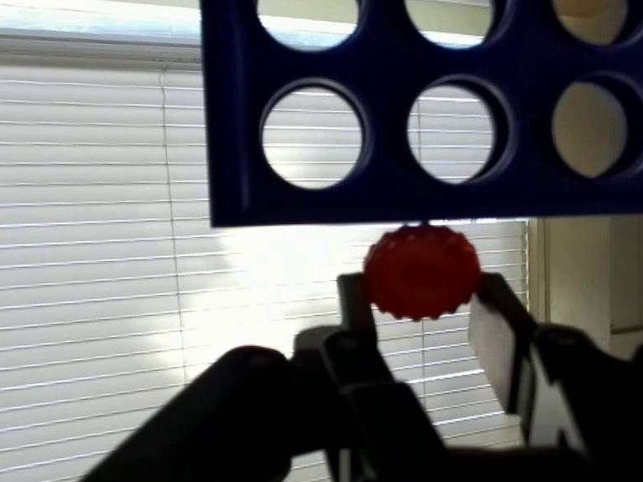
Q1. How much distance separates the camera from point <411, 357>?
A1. Roughly 81.7 cm.

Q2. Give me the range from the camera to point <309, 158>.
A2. Roughly 75.6 cm.

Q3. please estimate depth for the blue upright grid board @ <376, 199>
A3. Roughly 14.1 cm.

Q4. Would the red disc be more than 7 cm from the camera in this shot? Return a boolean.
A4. True

